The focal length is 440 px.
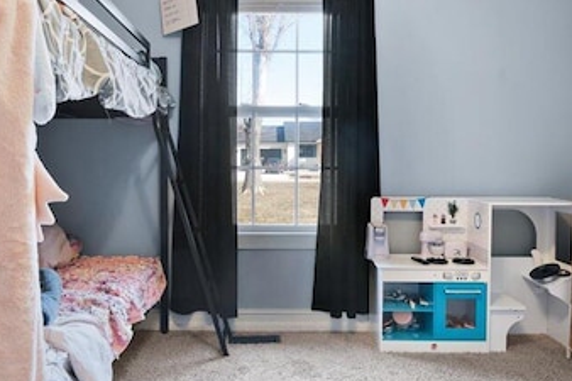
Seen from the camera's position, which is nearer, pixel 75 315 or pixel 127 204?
pixel 75 315

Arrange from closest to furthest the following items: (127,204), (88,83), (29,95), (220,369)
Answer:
1. (29,95)
2. (88,83)
3. (220,369)
4. (127,204)

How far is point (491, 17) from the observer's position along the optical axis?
9.24 ft

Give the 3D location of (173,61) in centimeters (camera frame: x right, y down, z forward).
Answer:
(-71, -80, 268)

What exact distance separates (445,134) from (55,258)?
242 cm

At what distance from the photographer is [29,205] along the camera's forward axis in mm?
781

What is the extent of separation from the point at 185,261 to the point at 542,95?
8.11 ft

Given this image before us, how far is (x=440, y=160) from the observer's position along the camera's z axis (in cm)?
286

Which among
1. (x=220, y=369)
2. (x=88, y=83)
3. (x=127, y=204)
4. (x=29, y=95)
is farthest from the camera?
(x=127, y=204)

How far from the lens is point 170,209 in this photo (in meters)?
2.72

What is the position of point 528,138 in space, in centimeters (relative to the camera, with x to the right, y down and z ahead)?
(153, -34, 289)

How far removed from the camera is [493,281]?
2844 millimetres

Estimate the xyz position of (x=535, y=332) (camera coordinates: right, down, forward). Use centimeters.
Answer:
(154, 87, 290)

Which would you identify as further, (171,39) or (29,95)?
(171,39)

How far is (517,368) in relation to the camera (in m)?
2.41

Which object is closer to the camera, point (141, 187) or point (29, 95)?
point (29, 95)

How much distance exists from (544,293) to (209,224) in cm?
212

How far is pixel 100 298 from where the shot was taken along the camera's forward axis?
6.00 feet

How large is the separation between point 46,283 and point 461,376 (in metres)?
1.97

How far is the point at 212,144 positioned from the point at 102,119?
69cm

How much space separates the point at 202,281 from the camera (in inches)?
95.2

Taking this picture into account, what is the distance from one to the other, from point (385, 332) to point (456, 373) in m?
0.41

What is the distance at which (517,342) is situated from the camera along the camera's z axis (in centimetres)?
275
